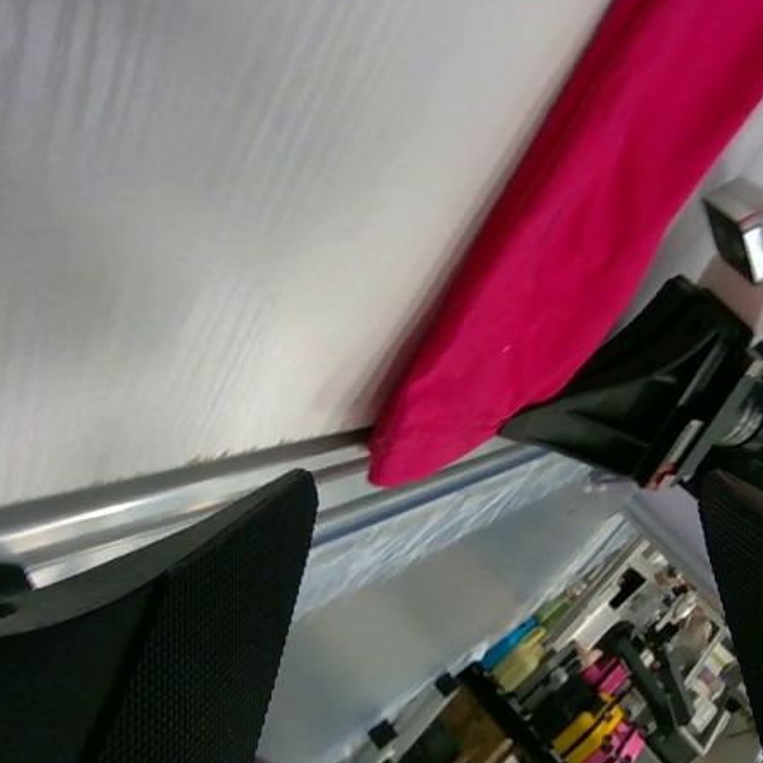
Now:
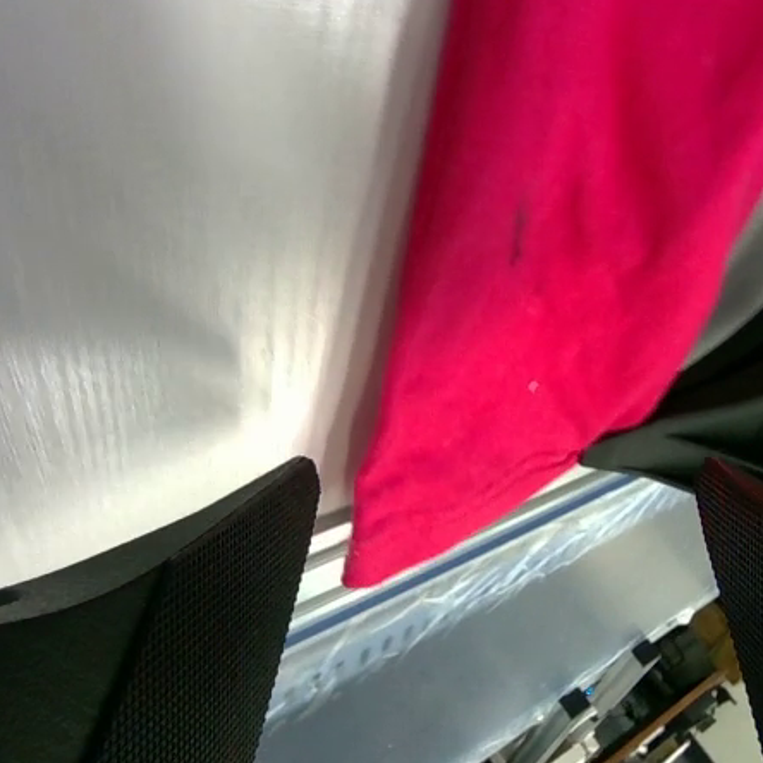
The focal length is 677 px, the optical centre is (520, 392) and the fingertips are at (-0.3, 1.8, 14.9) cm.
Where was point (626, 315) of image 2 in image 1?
[577, 304]
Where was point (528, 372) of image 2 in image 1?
[508, 337]
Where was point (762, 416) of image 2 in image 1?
[635, 395]
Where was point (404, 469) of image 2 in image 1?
[433, 386]
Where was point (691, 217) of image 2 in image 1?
[638, 237]
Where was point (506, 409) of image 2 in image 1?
[488, 363]
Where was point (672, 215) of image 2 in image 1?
[629, 234]
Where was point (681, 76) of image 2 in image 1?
[656, 140]
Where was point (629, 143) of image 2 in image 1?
[621, 176]
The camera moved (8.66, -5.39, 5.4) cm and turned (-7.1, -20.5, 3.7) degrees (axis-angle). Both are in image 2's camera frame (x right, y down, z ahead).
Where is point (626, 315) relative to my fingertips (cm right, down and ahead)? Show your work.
Match in image 1: (577, 304)
Lens distortion: small
Corrected for the turn = (577, 304) rotated by (7.1, 20.5, -3.7) degrees = (836, 190)
Shift in x = 836 - 626 = 210 px
Pixels from centre = 836 - 520 = 316 px
Depth = (focal length * move right - pixels from centre * move ahead) / shift = (677 * 8.66 - 316 * 5.4) / 210 = (5862.82 - 1706.4) / 210 = 4156.42 / 210 = 19.8 cm
Right of the camera = (x - centre x) * depth / focal length = (626 - 520) * 19.8 / 677 = 3.1 cm
Down from the camera = (y - centre y) * depth / focal length = (315 - 392) * 19.8 / 677 = -2.3 cm
From the fingertips = (right, down, depth) - fingertips = (3.1, -2.3, 19.8) - (-0.3, 1.8, 14.9) = (3.4, -4.1, 4.9) cm
Between the fingers? no
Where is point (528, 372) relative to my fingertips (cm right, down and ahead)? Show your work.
Match in image 1: (508, 337)
Lens distortion: small
Corrected for the turn = (508, 337) rotated by (7.1, 20.5, -3.7) degrees = (755, 237)
Shift in x = 755 - 528 = 227 px
Pixels from centre = 755 - 520 = 235 px
Depth = (focal length * move right - pixels from centre * move ahead) / shift = (677 * 8.66 - 235 * 5.4) / 227 = (5862.82 - 1269) / 227 = 4593.82 / 227 = 20.2 cm
Right of the camera = (x - centre x) * depth / focal length = (528 - 520) * 20.2 / 677 = 0.2 cm
Down from the camera = (y - centre y) * depth / focal length = (372 - 392) * 20.2 / 677 = -0.6 cm
From the fingertips = (right, down, depth) - fingertips = (0.2, -0.6, 20.2) - (-0.3, 1.8, 14.9) = (0.5, -2.4, 5.3) cm
Between the fingers? no
